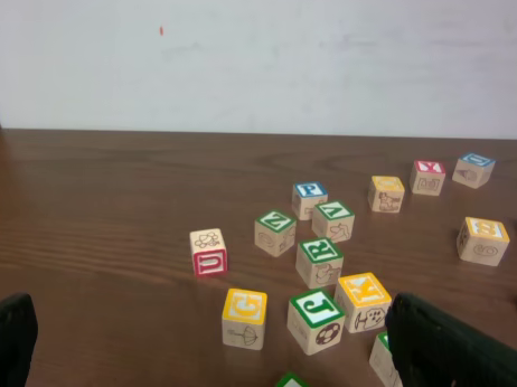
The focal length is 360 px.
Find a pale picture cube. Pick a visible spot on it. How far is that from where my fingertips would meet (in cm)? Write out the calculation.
Where the fingertips would meet: at (205, 315), depth ≈ 9.5 cm
Pale picture cube: at (482, 239), depth ≈ 31.9 cm
Ahead = object depth − fingertip depth = 31.9 − 9.5 = 22.4 cm
Right of the fingertips ≈ 24.4 cm
Down from the fingertips ≈ 1.4 cm
Distance = √(ahead² + right² + down²) = √(22.4² + 24.4² + 1.4²) = 33.2 cm
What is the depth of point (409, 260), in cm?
34.0
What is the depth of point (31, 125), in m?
0.702
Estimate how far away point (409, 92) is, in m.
0.546
